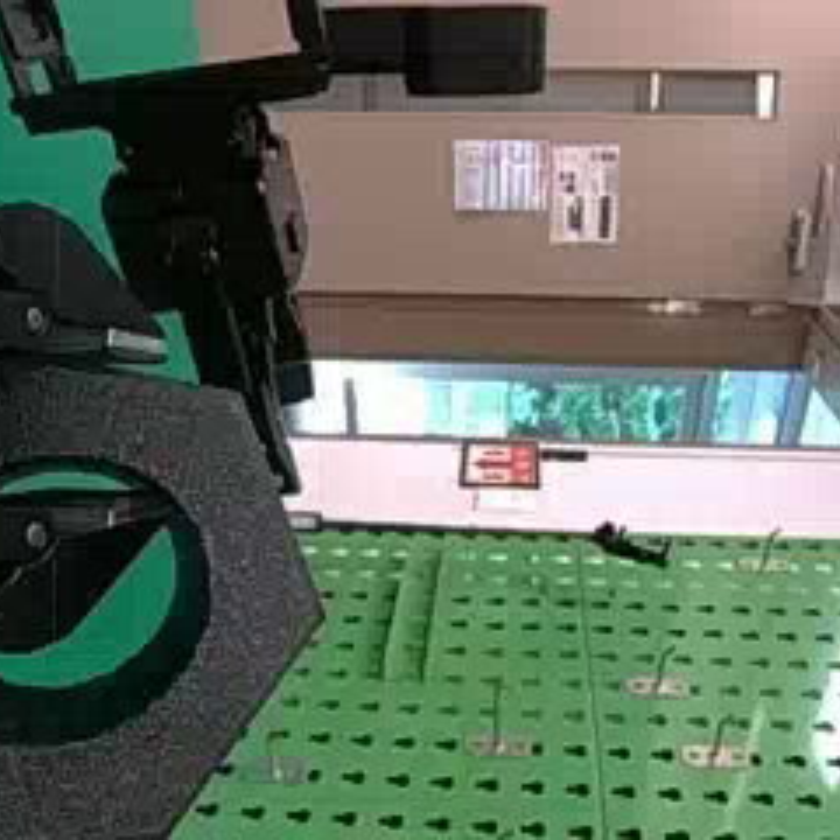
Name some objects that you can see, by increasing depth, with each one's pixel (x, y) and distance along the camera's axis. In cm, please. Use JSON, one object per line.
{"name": "metal pegboard hook", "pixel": [715, 754], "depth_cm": 85.9}
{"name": "metal pegboard hook", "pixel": [495, 743], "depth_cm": 87.5}
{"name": "metal pegboard hook", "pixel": [659, 684], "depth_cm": 95.0}
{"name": "red and white sign", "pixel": [484, 463], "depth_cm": 168.9}
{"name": "white paper notice", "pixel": [586, 180], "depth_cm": 243.8}
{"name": "white paper notice", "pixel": [491, 176], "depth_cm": 247.6}

